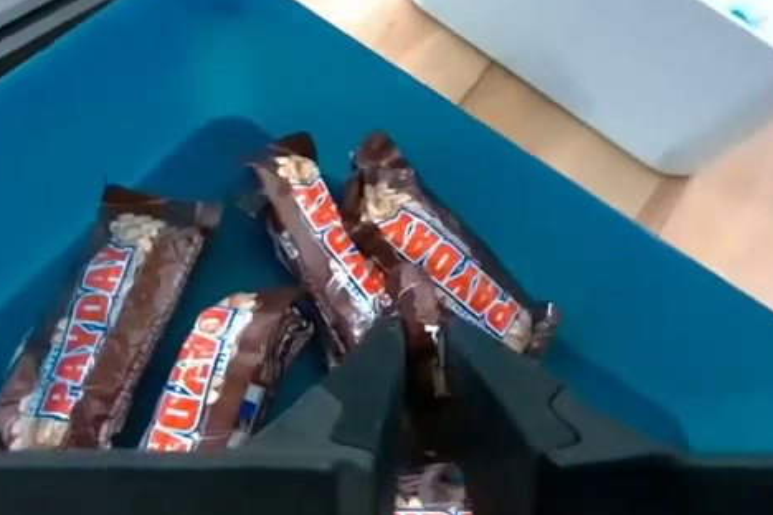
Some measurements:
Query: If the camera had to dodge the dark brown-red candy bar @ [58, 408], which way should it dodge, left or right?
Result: Right.
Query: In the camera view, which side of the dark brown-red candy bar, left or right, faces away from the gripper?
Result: Left.
